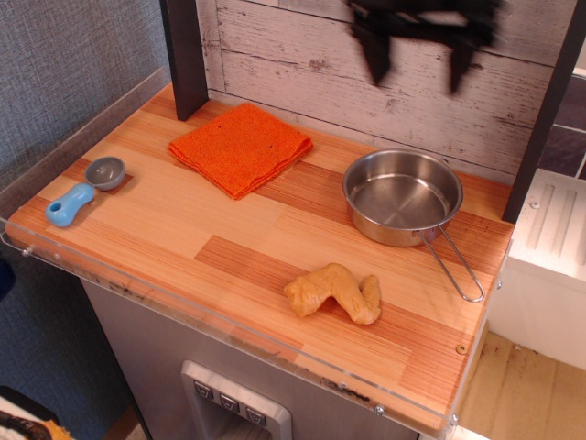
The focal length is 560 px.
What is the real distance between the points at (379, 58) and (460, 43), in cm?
6.5
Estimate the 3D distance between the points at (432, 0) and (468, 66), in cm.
4.8
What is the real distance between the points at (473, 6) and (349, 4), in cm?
8.4
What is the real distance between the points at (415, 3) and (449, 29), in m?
0.03
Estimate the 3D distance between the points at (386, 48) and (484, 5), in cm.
8.4
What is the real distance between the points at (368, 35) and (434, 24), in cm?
4.3
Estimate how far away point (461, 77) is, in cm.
36.5
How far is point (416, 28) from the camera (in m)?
0.36
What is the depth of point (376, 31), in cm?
37.8
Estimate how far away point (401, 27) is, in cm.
36.7
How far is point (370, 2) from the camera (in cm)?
36.0
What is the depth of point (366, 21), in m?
0.37
